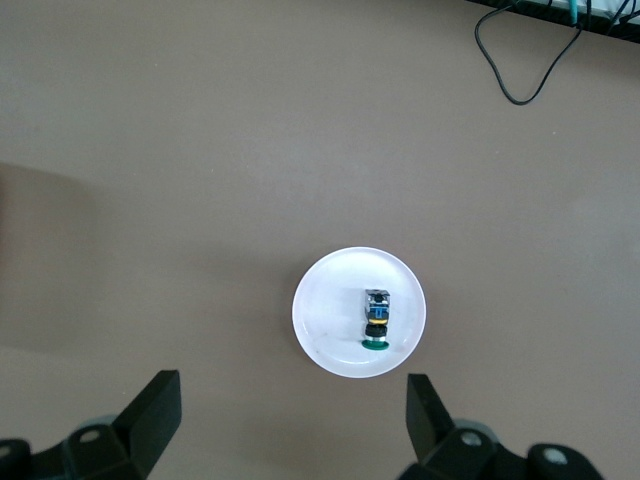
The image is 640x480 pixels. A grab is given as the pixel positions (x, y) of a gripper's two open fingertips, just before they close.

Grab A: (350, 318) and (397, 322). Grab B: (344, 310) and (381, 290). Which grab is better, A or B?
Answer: A

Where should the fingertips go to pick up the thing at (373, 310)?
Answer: [[357, 317], [391, 317]]

